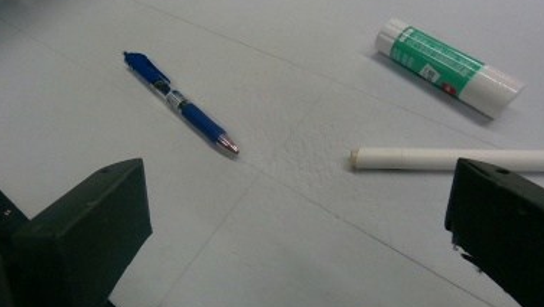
(1) Depth reading at the spot at (266, 231) (metres)? Leave out the unit.
Solution: 0.183
(2) Depth check: which is nearer the camera, the spot at (134, 290) or the spot at (108, 81)?
Solution: spot at (134, 290)
(3) Which one's further back, the spot at (371, 51) or the spot at (427, 39)?
Solution: spot at (371, 51)
(4) Quick one: depth of the spot at (163, 87) (metres)? Leave out the unit.
Solution: 0.240
(5) Could you estimate how far the spot at (72, 120) is from the camera (metres)? Leave out the unit.
Solution: 0.241
